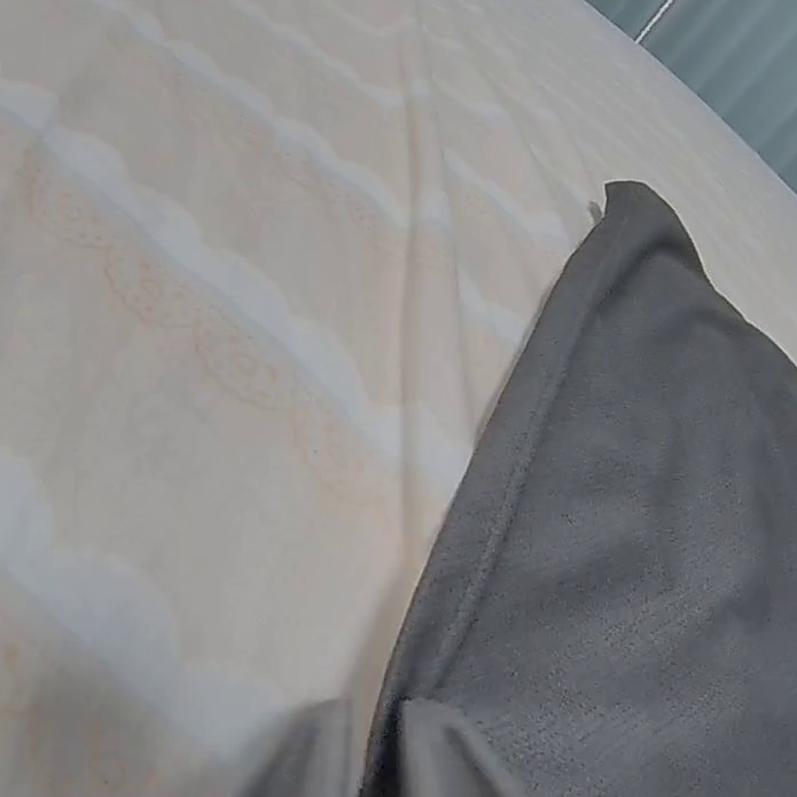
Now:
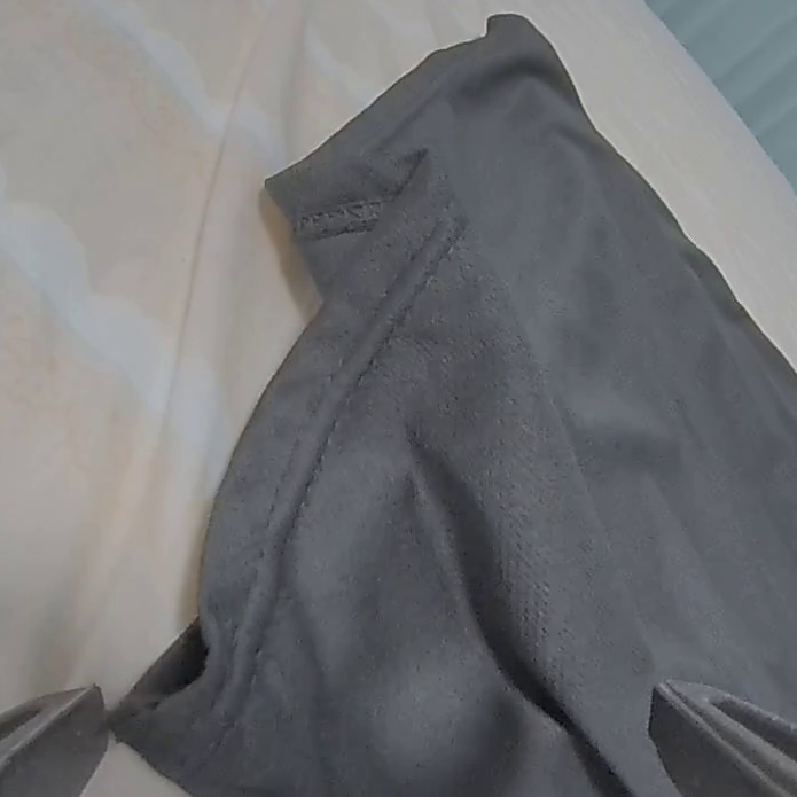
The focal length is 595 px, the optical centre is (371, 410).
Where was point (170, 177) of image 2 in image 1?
[362, 555]
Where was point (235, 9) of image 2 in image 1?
[371, 255]
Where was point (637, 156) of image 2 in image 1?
[748, 303]
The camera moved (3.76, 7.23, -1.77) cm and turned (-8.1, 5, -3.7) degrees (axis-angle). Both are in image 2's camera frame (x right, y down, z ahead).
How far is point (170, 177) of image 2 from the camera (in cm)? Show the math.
Same point in image 1: (362, 555)
Lens distortion: too large to triangulate
Depth ~ 14.3 cm
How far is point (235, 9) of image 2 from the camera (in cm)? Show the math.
Same point in image 1: (371, 255)
Lens distortion: too large to triangulate
Depth ~ 18.7 cm
